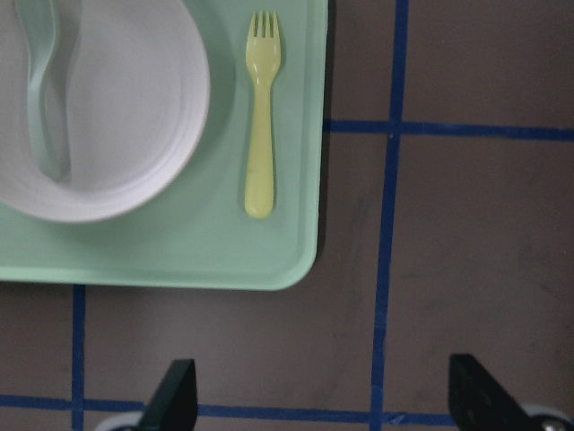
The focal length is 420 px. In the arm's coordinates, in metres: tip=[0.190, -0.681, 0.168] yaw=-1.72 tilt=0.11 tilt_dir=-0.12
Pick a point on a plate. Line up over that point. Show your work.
Plate: pixel (130, 80)
Where the gripper would land: (306, 290)
Gap right in the picture ≈ -0.132 m
Gap up in the picture ≈ 0.165 m
Picture right, in the arm's axes = (cos(yaw), sin(yaw)) = (cos(-1.72), sin(-1.72)) = (-0.149, -0.989)
Picture up, in the arm's axes = (-sin(yaw), cos(yaw)) = (0.989, -0.149)
Move = gap right · picture right + gap up · picture up = -0.132 · (-0.149, -0.989) + 0.165 · (0.989, -0.149) = (0.183, 0.106) m
Target = tip + move = (0.190, -0.681) + (0.183, 0.106) = (0.373, -0.575) m
Distance to move = √(0.183² + 0.106²) = 0.211 m
Lined up to begin with (within 0.02 m)? 0.211 ≥ 0.02, so no
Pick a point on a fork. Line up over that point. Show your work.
Fork: pixel (264, 42)
Where the gripper would land: (306, 290)
Gap right in the picture ≈ -0.030 m
Gap up in the picture ≈ 0.191 m
Picture right, in the arm's axes = (cos(yaw), sin(yaw)) = (cos(-1.72), sin(-1.72)) = (-0.149, -0.989)
Picture up, in the arm's axes = (-sin(yaw), cos(yaw)) = (0.989, -0.149)
Move = gap right · picture right + gap up · picture up = -0.030 · (-0.149, -0.989) + 0.191 · (0.989, -0.149) = (0.193, 0.001) m
Target = tip + move = (0.190, -0.681) + (0.193, 0.001) = (0.383, -0.680) m
Distance to move = √(0.193² + 0.001²) = 0.193 m
Lined up to begin with (within 0.02 m)? 0.193 ≥ 0.02, so no
